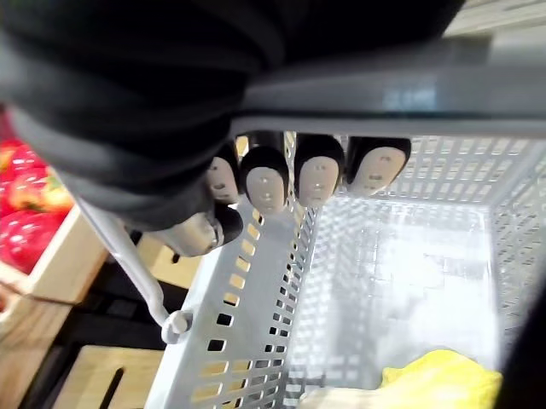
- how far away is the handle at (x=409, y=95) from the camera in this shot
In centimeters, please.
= 5.3
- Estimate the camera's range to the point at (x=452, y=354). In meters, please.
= 0.246
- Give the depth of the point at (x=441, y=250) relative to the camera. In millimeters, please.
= 296
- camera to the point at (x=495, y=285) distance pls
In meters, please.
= 0.256
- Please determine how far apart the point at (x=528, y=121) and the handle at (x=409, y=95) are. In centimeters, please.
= 2.3
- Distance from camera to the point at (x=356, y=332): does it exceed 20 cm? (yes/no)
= yes
